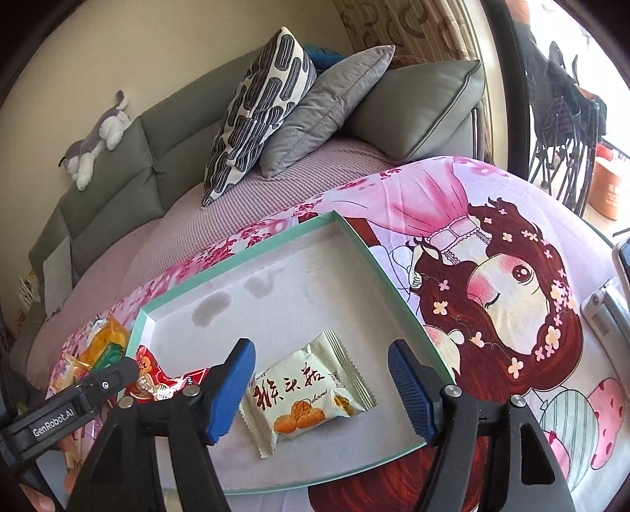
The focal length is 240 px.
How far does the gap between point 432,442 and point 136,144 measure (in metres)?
1.298

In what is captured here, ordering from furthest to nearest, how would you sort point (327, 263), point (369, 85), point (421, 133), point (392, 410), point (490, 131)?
point (490, 131)
point (369, 85)
point (421, 133)
point (327, 263)
point (392, 410)

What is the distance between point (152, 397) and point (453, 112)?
571 mm

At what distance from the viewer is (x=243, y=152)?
42.4 cm

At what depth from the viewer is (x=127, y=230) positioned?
0.816 metres

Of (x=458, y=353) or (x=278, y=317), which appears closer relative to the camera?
(x=458, y=353)

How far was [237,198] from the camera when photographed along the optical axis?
449 mm

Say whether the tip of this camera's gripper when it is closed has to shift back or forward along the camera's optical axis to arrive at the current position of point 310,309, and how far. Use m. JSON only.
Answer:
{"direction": "forward", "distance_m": 0.080}

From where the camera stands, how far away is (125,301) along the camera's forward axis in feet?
1.186

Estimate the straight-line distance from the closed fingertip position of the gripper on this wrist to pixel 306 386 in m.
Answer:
0.035

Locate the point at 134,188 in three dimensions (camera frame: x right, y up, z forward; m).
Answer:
(-0.815, 0.395, 0.781)

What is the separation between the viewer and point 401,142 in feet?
1.194

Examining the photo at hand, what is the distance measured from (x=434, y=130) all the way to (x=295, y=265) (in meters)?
0.347

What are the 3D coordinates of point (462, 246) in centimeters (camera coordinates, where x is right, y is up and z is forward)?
(13.3, 2.9, 19.7)

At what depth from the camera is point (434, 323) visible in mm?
161

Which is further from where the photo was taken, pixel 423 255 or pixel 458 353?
pixel 423 255

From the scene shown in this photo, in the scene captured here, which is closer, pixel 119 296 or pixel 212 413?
pixel 212 413

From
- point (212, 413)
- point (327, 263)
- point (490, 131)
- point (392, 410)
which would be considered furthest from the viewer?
point (490, 131)

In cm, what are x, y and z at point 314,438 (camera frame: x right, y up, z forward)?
(-0.4, -10.4, 13.2)

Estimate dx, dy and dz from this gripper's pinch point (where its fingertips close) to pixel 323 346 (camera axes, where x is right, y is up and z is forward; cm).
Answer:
(0.2, -1.1, 3.4)

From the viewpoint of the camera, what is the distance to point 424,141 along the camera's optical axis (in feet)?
1.140

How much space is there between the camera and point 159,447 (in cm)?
14.7

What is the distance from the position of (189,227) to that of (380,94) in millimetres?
490

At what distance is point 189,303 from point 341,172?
33.1cm

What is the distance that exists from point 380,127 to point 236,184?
0.331m

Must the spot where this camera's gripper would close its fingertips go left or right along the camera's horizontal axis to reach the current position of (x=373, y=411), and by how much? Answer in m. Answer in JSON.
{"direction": "right", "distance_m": 0.033}

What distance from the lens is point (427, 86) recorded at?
1.016ft
